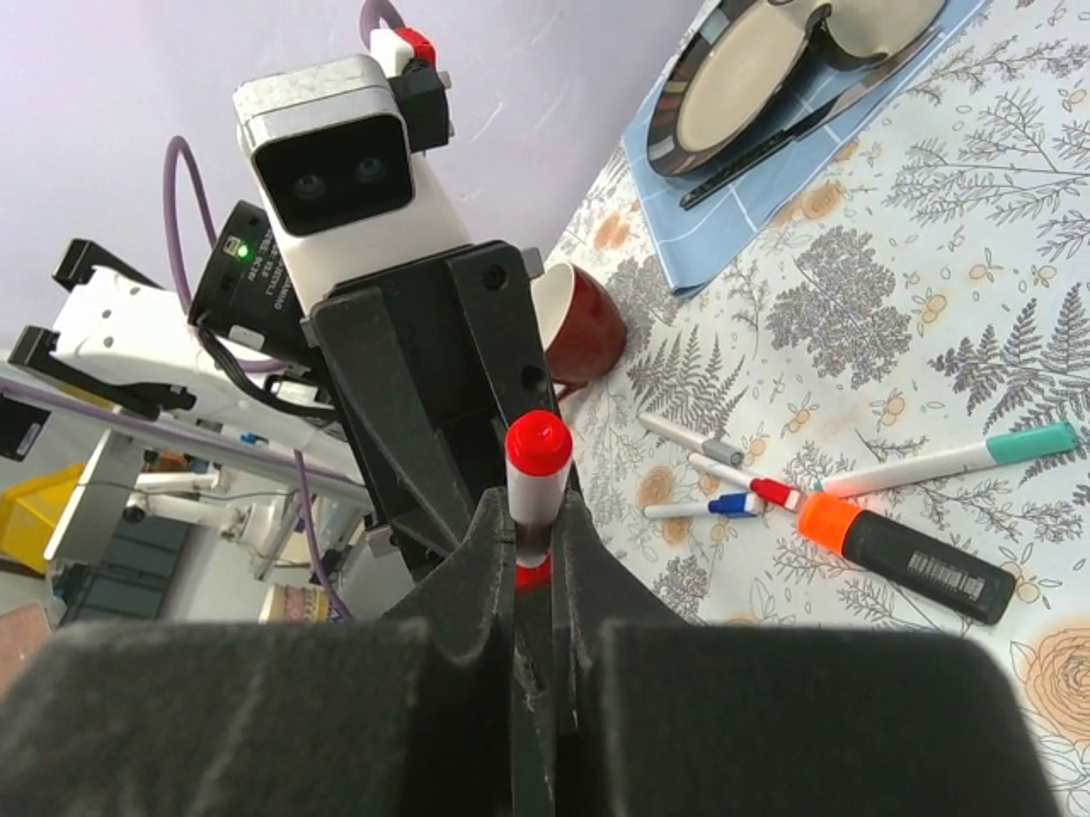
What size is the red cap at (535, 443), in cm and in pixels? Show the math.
Physical size ≈ 1.0 cm
Edges: (506, 443), (571, 443)
Size in the image = 571 - 506 = 65 px
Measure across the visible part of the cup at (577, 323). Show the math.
Physical size ≈ 11.2 cm
Edges: (557, 264), (597, 378)
Size in the image = √((597 - 557)² + (378 - 264)²) = 121 px
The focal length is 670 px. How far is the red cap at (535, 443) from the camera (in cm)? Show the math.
Depth = focal length × physical size / size in the image = 670 × 1.0 / 65 = 10.3 cm
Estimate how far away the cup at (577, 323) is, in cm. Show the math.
Depth = focal length × physical size / size in the image = 670 × 11.2 / 121 = 62.0 cm
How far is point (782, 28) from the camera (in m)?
0.57
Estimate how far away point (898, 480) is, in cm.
33.3
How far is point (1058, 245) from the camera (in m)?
0.31
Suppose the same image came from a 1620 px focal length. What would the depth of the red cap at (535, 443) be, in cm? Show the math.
Depth = focal length × physical size / size in the image = 1620 × 1.0 / 65 = 24.9 cm
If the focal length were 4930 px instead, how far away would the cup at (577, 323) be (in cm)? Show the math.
Depth = focal length × physical size / size in the image = 4930 × 11.2 / 121 = 456.3 cm
